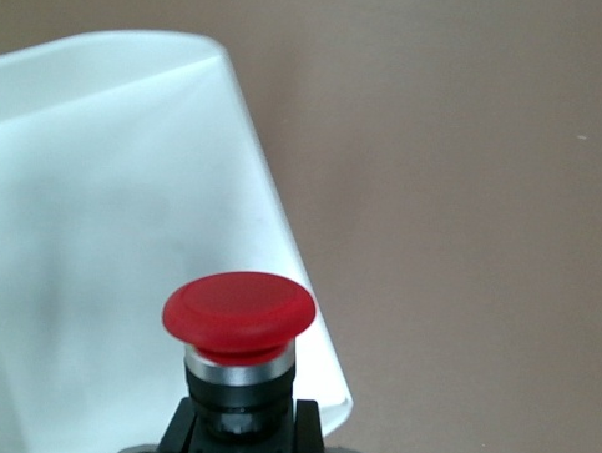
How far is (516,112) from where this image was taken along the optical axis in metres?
0.500

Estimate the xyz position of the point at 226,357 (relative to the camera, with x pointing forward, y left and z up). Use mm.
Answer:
(113, 18, -31)

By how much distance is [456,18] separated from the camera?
511 mm

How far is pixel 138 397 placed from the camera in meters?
0.294

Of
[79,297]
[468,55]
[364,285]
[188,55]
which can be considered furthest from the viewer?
[468,55]

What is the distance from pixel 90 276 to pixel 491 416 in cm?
37.6

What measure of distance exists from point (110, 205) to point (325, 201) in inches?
8.49

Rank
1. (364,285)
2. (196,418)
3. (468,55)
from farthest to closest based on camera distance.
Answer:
(468,55)
(364,285)
(196,418)

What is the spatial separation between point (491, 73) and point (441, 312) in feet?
0.816

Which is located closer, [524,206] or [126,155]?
[126,155]

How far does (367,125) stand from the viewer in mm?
485

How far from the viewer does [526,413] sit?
45.1cm

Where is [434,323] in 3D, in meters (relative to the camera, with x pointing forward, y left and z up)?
(0.458, -0.126, -0.093)

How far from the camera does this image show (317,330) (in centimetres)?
31.1

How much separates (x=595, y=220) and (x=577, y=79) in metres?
0.147

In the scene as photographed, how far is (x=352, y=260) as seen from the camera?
0.462 metres

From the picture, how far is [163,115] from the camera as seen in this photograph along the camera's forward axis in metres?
0.328

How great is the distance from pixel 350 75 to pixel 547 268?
272 millimetres

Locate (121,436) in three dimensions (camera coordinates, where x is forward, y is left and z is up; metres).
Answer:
(0.289, 0.112, -0.131)

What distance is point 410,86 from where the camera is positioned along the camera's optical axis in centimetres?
49.6

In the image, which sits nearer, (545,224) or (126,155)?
(126,155)

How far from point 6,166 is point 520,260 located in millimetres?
445

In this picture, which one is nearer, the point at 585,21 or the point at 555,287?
the point at 555,287
